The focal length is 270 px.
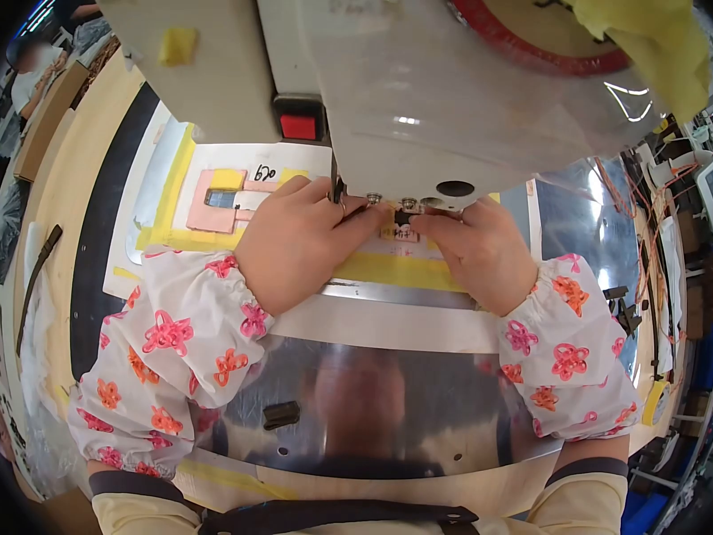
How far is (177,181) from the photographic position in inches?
8.67

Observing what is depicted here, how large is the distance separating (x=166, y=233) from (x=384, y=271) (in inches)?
8.20

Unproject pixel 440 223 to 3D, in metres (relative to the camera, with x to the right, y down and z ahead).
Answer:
(0.057, -0.030, 0.179)

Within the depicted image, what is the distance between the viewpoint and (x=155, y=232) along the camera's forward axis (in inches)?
8.40

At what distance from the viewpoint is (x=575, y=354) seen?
147mm

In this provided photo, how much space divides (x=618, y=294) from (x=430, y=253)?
27.4 centimetres

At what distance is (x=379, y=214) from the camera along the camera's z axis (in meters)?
0.206

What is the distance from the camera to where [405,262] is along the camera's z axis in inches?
8.66

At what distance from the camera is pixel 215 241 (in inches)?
8.42

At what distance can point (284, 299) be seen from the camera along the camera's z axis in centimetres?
16.9

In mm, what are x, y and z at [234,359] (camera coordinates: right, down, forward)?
(-80, 60, 159)

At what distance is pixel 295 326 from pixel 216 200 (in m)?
0.133

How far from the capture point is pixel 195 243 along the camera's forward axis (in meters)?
0.213

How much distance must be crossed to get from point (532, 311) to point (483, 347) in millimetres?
68

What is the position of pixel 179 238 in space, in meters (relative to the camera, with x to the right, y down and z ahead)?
(-0.163, -0.026, 0.213)

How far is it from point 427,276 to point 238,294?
144mm

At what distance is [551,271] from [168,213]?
1.094 ft

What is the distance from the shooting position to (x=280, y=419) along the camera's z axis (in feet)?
0.629
